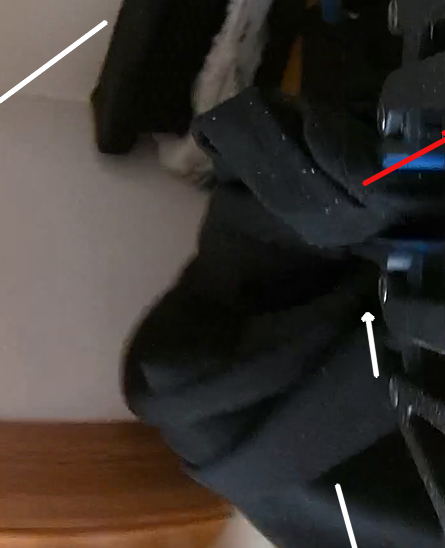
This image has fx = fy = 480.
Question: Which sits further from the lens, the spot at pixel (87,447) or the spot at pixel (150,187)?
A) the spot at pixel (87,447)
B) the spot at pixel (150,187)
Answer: B

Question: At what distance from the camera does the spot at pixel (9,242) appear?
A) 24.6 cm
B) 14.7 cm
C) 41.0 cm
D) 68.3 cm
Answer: C

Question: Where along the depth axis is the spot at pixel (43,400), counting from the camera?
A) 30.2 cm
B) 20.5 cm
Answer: A

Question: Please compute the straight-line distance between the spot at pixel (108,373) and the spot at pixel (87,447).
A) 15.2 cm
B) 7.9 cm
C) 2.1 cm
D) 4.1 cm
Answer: B

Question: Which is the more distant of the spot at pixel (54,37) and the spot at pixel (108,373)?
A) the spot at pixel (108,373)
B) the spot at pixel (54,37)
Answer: B

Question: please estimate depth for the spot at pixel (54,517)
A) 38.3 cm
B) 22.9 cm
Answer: B

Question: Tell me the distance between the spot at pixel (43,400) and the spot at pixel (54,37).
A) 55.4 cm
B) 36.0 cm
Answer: A

